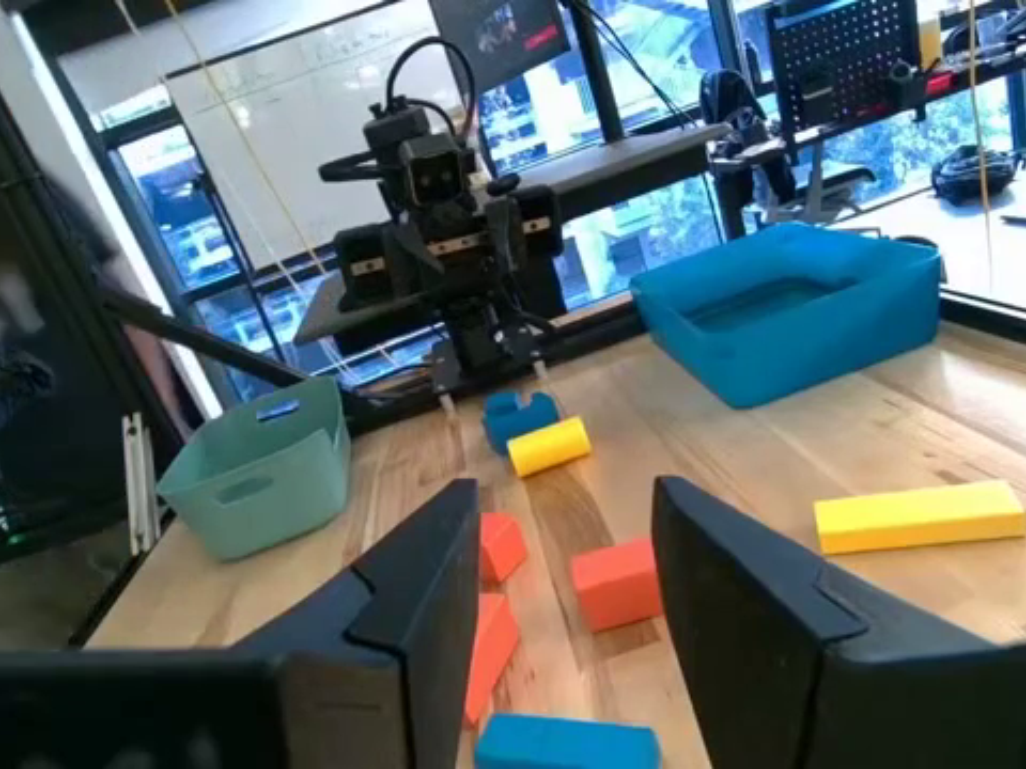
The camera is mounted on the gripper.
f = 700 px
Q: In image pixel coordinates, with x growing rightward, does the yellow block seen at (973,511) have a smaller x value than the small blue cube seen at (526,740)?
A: no
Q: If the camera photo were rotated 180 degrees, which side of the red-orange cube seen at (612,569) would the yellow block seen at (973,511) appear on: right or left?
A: left
